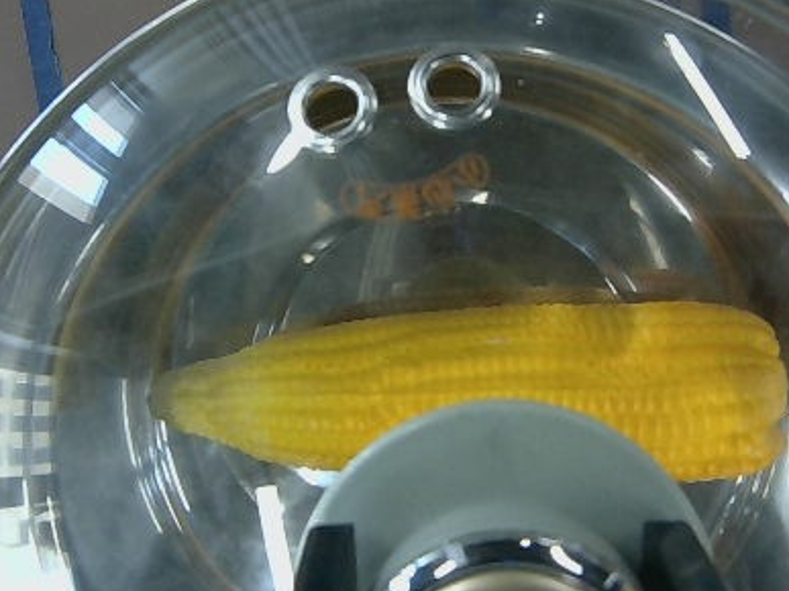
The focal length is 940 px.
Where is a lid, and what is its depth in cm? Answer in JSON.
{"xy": [429, 113], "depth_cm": 23.9}
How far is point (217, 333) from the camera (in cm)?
26.3
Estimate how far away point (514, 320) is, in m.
0.259
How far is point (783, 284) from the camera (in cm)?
24.3
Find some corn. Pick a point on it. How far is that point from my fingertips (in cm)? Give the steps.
Where the fingertips would meet: at (498, 574), depth ≈ 16.0 cm
Corn: at (681, 373), depth ≈ 24.8 cm
Forward = object depth - fingertip depth = 24.8 - 16.0 = 8.8 cm
Right of the fingertips ≈ 5.4 cm
Down from the fingertips ≈ -1.9 cm
Total distance = √(forward² + right² + down²) = √(8.8² + 5.4² + (-1.9)²) = 10.5 cm
